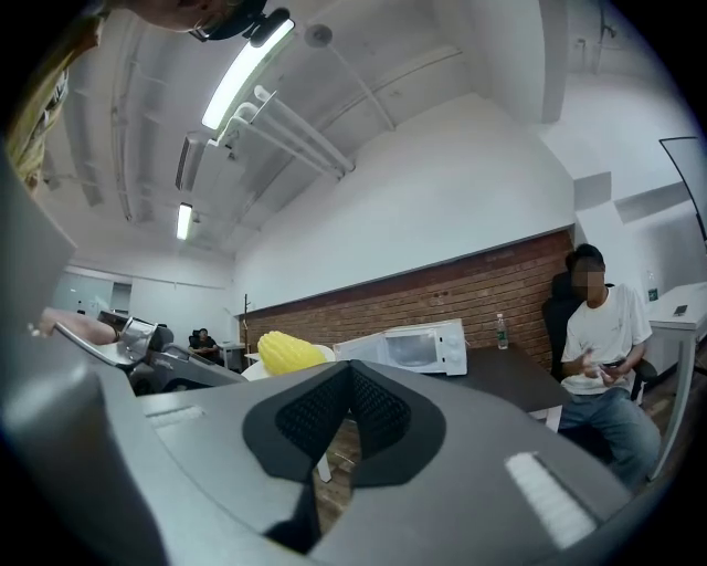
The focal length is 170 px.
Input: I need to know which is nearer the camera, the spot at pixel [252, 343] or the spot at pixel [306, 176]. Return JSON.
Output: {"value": "spot at pixel [306, 176]"}
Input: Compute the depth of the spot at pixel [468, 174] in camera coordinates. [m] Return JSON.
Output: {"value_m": 1.04}
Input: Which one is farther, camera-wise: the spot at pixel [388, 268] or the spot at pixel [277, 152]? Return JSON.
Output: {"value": "spot at pixel [277, 152]"}
